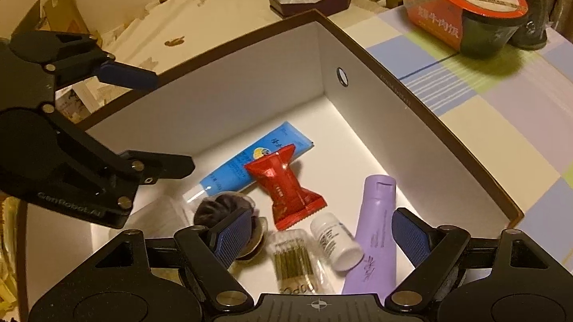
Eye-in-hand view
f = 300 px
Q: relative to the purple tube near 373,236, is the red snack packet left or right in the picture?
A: left
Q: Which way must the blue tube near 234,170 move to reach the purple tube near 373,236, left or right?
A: right
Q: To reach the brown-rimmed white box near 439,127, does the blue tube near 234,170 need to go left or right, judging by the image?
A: right
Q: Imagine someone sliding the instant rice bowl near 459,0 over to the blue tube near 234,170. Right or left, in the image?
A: left
